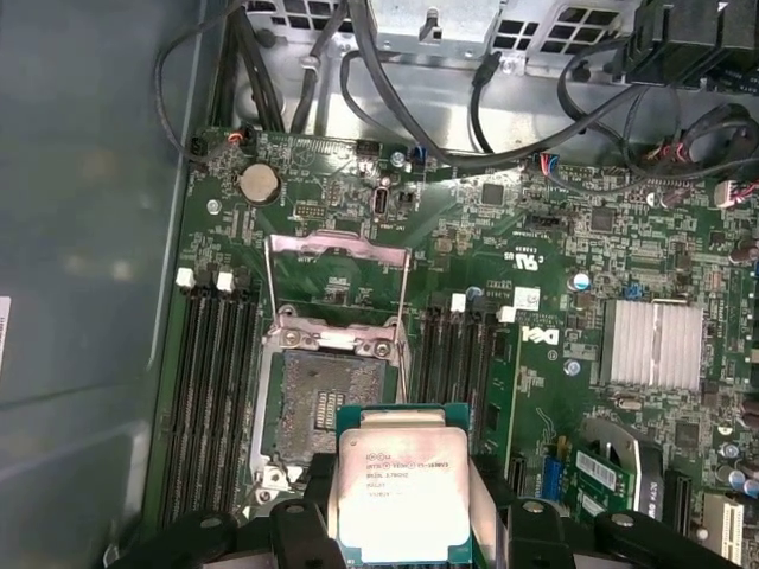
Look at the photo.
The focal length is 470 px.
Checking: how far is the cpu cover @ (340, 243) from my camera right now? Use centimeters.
24.6 cm
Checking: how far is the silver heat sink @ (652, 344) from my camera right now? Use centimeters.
23.0 cm
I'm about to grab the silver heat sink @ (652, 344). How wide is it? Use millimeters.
49 mm
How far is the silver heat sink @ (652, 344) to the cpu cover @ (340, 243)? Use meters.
0.164 m
